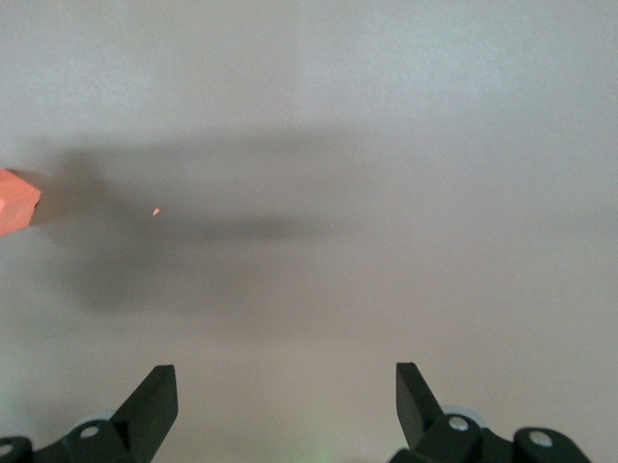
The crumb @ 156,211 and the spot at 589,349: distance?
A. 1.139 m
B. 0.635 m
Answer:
B.
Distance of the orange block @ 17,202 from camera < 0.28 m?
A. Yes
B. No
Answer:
B.
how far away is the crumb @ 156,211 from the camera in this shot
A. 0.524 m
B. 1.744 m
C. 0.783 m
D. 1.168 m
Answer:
A.
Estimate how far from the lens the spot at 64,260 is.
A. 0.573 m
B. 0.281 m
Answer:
A.
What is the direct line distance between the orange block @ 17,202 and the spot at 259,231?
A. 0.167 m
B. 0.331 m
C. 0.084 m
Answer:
B.
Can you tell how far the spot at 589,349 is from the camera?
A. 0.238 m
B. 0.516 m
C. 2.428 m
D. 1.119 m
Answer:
B.
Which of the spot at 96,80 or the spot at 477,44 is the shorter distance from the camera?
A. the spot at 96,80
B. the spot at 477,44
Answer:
B.
